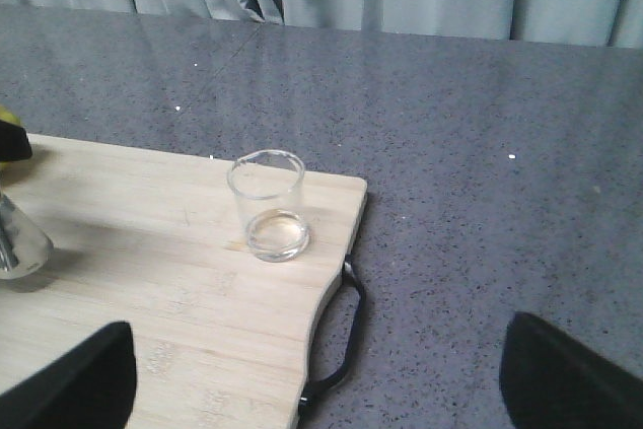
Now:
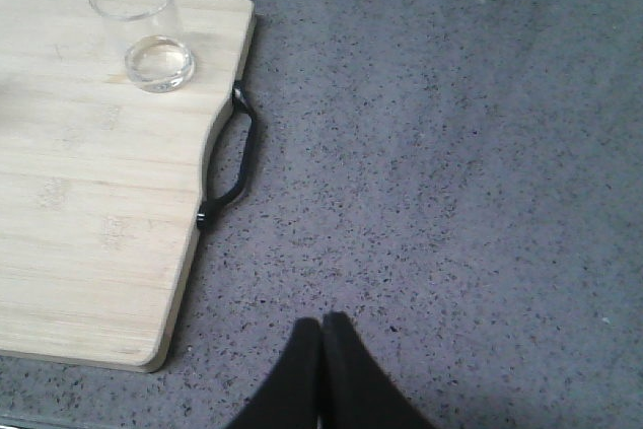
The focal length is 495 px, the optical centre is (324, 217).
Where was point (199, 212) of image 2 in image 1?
[302, 395]
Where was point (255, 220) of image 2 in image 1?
[358, 409]
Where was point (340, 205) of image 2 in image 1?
[454, 402]
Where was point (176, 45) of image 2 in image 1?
[294, 218]
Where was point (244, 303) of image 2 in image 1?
out of view
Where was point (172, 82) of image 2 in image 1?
[287, 253]
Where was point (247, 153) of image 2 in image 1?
[355, 332]
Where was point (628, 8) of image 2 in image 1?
out of view
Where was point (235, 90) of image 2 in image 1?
[346, 264]
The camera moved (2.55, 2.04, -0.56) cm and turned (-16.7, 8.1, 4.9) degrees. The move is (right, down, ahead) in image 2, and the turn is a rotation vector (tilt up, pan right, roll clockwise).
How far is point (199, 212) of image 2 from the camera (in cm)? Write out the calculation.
Match in image 1: (302, 395)
Lens distortion: small
With the camera's turn undone = (302, 395) rotated by (16.7, -8.1, -4.9) degrees = (243, 249)
Shift in x = 243 - 199 = 44 px
Pixels from centre = 243 - 324 = -81 px
Depth = (focal length * move right - pixels from centre * move ahead) / shift = (495 * 2.55 - (-81) * (-0.56)) / 44 = (1262.25 - 45.36) / 44 = 1216.89 / 44 = 27.7 cm
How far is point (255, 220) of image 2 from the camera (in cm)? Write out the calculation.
Match in image 1: (358, 409)
Lens distortion: small
With the camera's turn undone = (358, 409) rotated by (16.7, -8.1, -4.9) degrees = (297, 255)
Shift in x = 297 - 255 = 42 px
Pixels from centre = 297 - 324 = -27 px
Depth = (focal length * move right - pixels from centre * move ahead) / shift = (495 * 2.55 - (-27) * (-0.56)) / 42 = (1262.25 - 15.12) / 42 = 1247.13 / 42 = 29.7 cm
